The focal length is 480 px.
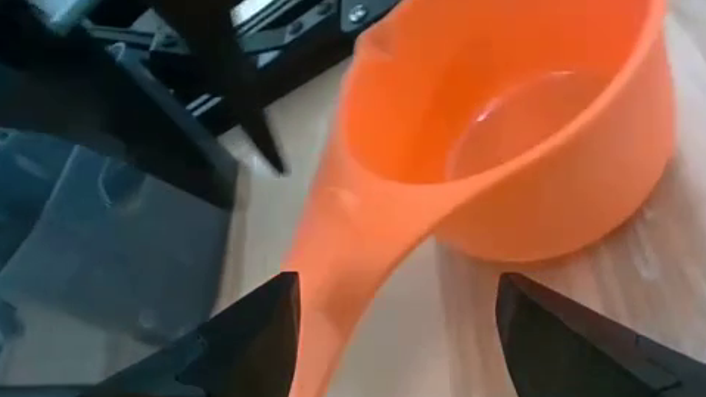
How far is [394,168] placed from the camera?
0.152m

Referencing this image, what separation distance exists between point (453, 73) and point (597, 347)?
0.381 feet

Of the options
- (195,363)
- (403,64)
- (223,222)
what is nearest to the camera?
(195,363)

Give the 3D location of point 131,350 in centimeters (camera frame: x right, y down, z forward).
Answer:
(-8.8, 6.0, 18.6)

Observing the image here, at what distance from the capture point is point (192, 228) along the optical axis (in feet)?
0.704

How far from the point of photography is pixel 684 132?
12.7 cm

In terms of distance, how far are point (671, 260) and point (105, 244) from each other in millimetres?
185

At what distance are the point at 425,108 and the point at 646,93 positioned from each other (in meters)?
0.078

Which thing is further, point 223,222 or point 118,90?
point 223,222

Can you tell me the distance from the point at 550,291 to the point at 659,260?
4.2 centimetres

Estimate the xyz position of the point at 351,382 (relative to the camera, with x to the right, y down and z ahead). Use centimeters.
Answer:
(0.0, 5.7, 14.7)

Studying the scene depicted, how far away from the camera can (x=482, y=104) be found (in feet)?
0.566

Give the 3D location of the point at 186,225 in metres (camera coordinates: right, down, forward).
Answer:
(-0.075, 0.012, 0.213)

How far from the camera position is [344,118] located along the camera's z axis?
0.450 ft

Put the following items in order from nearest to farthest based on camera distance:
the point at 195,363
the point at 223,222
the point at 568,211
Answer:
the point at 195,363
the point at 568,211
the point at 223,222

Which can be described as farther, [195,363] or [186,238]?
[186,238]

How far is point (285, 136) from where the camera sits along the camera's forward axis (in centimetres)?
25.2

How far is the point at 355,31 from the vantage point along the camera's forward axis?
226 mm

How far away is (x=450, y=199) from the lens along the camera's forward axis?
101mm

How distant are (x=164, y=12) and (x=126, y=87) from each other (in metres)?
0.027

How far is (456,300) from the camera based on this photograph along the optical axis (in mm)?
141

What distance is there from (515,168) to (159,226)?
157 mm
